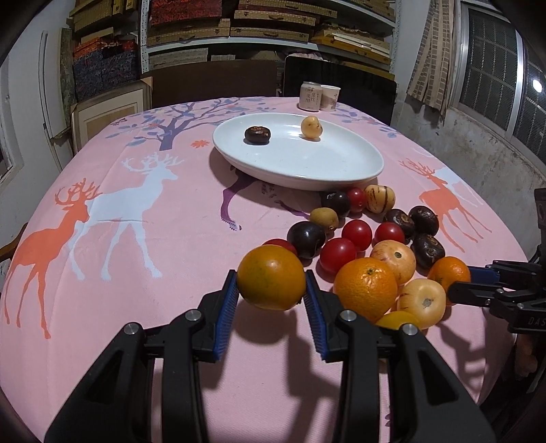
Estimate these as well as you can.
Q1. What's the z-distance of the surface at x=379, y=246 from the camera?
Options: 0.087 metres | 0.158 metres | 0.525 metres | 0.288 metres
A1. 0.158 metres

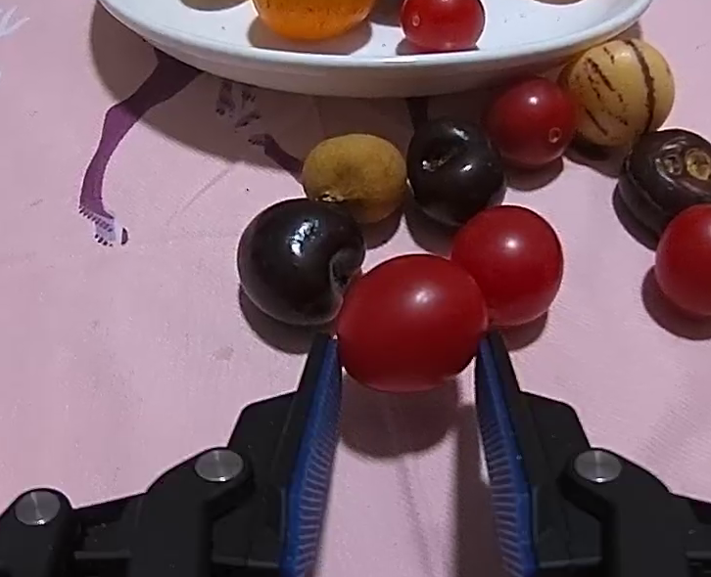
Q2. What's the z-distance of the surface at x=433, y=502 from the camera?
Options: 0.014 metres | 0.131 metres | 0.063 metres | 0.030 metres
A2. 0.131 metres

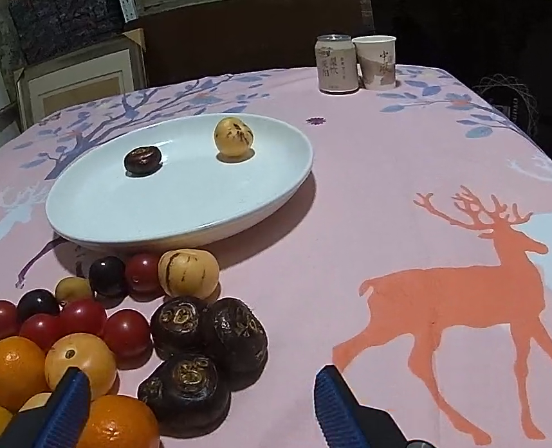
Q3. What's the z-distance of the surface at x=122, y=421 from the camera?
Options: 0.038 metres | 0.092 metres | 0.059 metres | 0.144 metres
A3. 0.144 metres

